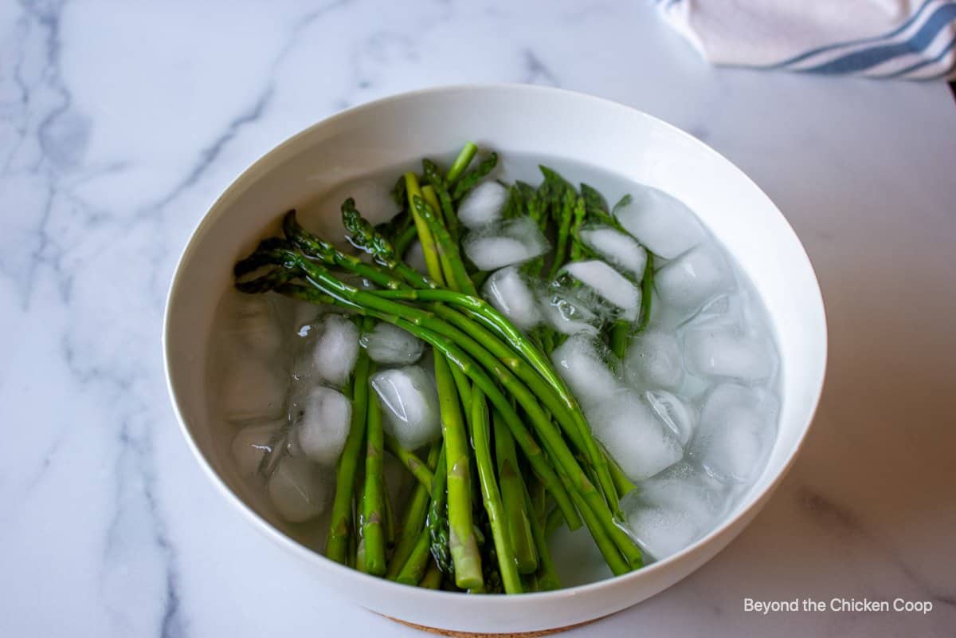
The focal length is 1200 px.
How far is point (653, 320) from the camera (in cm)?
58.5
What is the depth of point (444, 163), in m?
0.617
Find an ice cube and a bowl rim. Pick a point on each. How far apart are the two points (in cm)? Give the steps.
Ice cube: pixel (670, 511), depth ≈ 50.1 cm
Bowl rim: pixel (482, 599), depth ≈ 42.4 cm
Difference across the image ≈ 8.1 cm
Depth difference = 50.1 − 42.4 = 7.7 cm
Total distance = √(difference across the image² + depth difference²) = √(8.1² + 7.7²) = 11.2 cm
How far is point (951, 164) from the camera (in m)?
0.669
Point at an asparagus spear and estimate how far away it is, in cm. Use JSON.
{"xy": [515, 423], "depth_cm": 52.7}
